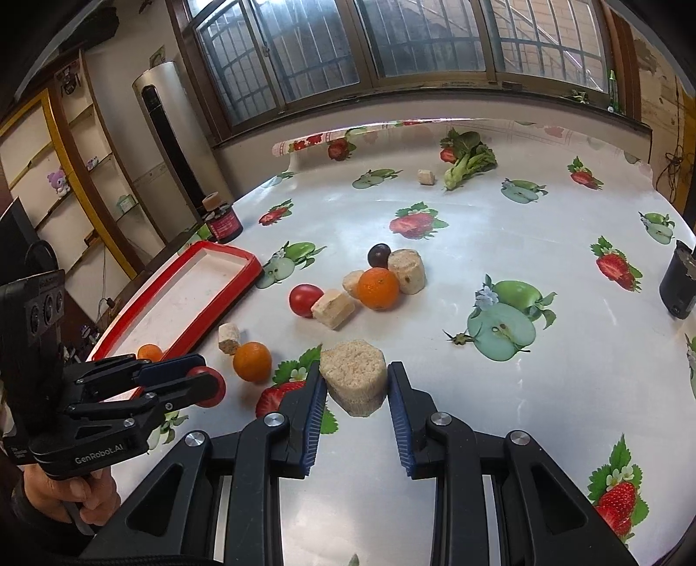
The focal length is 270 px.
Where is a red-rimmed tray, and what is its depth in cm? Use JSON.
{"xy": [192, 293], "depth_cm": 35.2}
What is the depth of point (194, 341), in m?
0.26
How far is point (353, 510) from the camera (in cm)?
13.2
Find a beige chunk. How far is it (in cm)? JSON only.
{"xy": [353, 368], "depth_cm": 10.4}
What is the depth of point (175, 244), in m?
1.42
